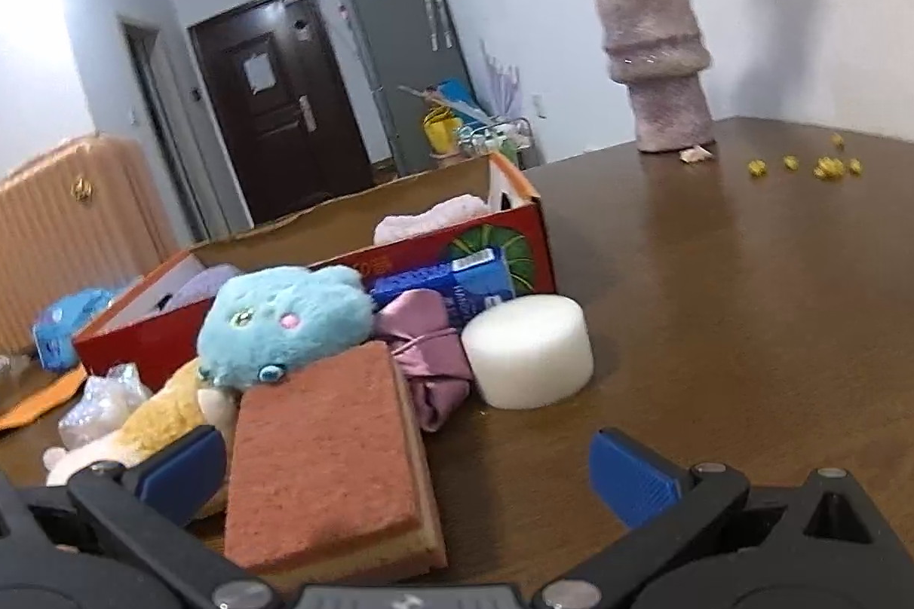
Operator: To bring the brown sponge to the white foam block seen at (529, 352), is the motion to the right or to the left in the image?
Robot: right
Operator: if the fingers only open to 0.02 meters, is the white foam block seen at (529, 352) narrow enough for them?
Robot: no
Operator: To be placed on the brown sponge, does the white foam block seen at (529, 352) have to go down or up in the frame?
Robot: down
